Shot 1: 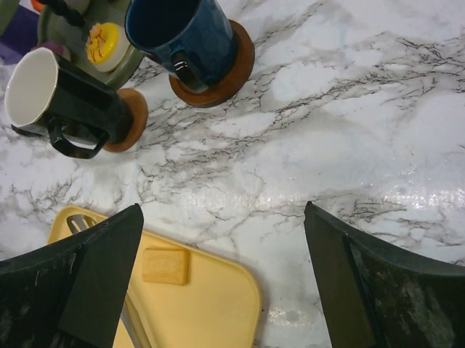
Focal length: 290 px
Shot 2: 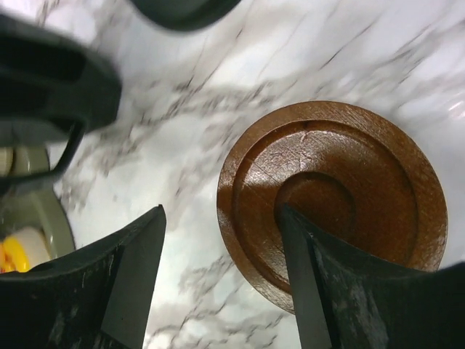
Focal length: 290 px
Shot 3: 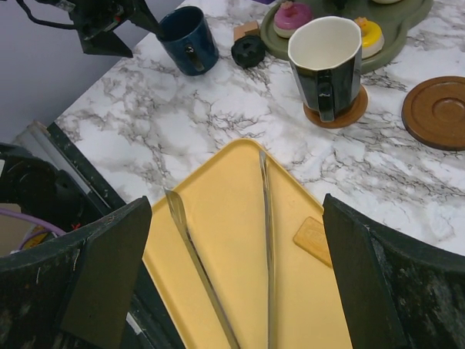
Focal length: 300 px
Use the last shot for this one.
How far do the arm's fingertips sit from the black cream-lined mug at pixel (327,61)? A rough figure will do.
about 0.26 m
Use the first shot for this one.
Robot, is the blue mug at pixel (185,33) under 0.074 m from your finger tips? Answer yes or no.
no
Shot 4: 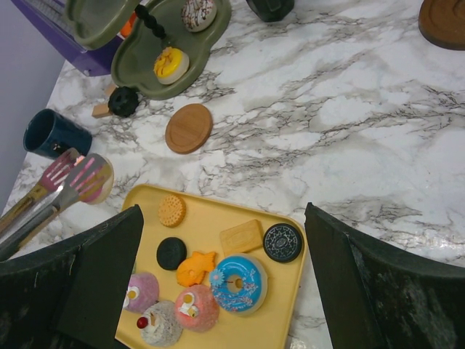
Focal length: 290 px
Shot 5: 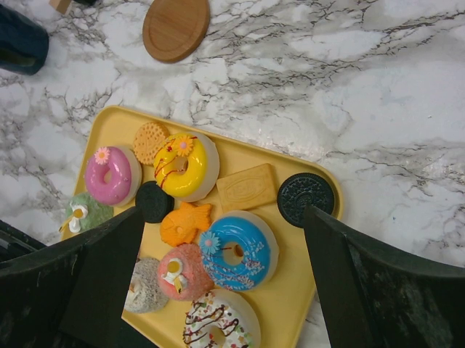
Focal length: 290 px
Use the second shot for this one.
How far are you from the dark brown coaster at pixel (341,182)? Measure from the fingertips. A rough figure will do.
about 0.06 m
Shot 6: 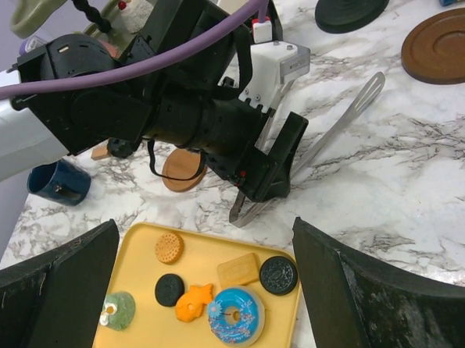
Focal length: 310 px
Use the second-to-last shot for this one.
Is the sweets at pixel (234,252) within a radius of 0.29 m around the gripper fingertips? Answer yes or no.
yes
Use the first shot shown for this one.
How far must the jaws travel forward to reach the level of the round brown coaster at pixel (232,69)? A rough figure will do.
about 0.21 m
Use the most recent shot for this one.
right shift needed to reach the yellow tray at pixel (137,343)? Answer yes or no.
no
